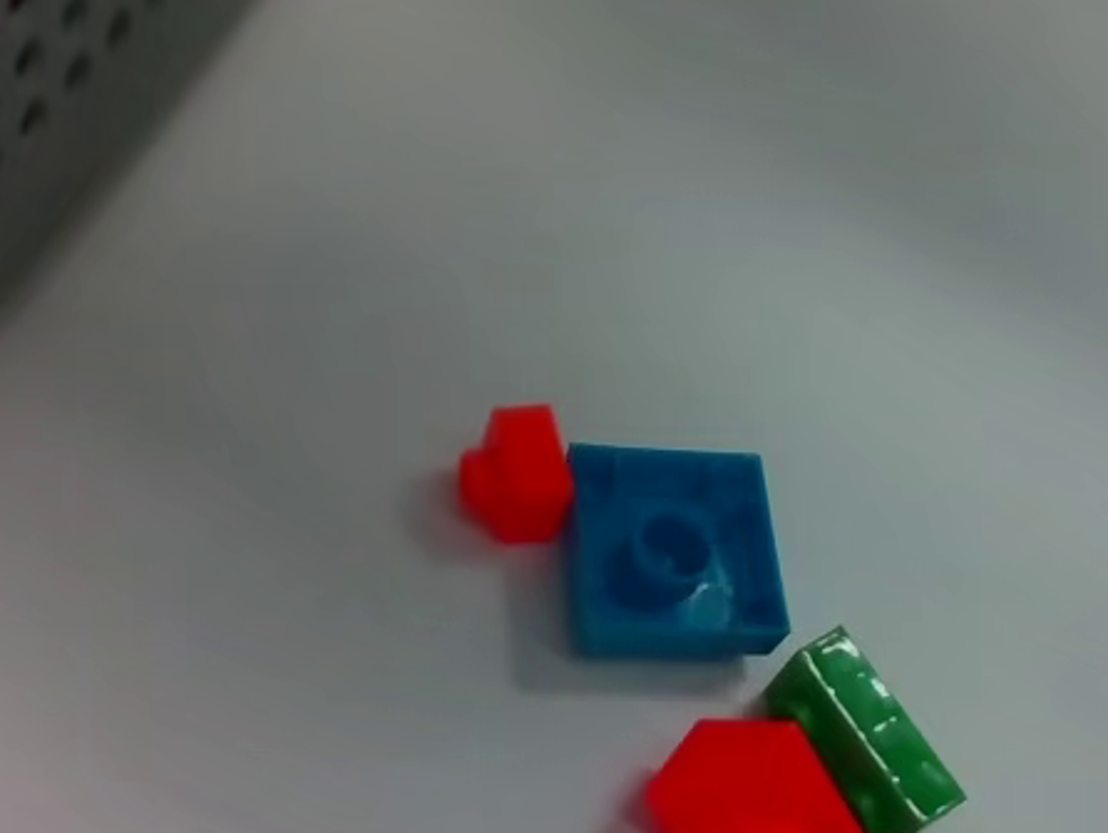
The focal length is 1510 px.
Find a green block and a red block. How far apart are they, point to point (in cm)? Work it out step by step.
Green block: pixel (875, 754), depth ~ 21.9 cm
Red block: pixel (744, 804), depth ~ 20.8 cm
Difference in the image plane ~ 2.1 cm
Depth difference = 21.9 - 20.8 = 1.1 cm
Straight-line distance = sqrt(difference in the image plane**2 + depth difference**2) = sqrt(2.1**2 + 1.1**2) = 2.4 cm
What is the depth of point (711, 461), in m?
0.238
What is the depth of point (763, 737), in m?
0.209
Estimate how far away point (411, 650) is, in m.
0.222
